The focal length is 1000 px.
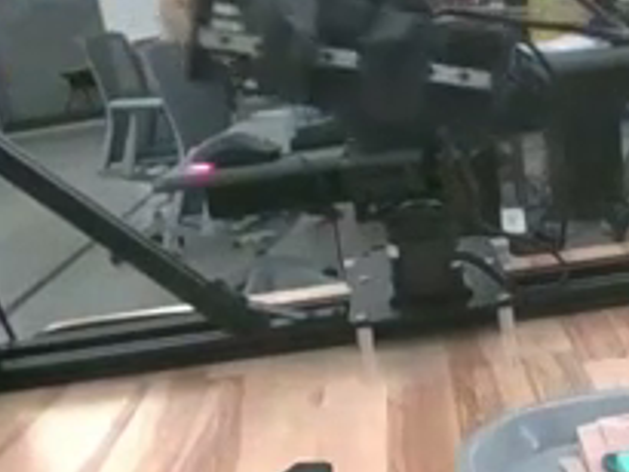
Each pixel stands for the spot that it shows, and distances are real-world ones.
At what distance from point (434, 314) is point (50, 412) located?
293mm

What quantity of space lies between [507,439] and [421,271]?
0.245 meters

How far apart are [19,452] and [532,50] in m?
0.426

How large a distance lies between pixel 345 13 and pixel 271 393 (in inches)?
10.44

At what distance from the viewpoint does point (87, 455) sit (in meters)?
0.651

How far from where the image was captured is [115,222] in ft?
2.591

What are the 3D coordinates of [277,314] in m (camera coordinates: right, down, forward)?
(-0.028, 0.063, 0.796)

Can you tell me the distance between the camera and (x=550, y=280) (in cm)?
77.6

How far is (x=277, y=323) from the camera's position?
786 millimetres

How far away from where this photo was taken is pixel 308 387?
2.281 ft

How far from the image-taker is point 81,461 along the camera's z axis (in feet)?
2.101

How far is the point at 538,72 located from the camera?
618mm

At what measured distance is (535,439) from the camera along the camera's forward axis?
1.743 ft

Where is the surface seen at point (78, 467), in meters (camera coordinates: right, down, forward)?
(-0.149, 0.147, 0.636)

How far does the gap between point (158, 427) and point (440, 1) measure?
33.3 cm

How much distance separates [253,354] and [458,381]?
7.80 inches

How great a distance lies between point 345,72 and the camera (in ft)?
1.939

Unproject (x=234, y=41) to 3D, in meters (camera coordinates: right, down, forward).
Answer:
(-0.046, -0.115, 0.614)
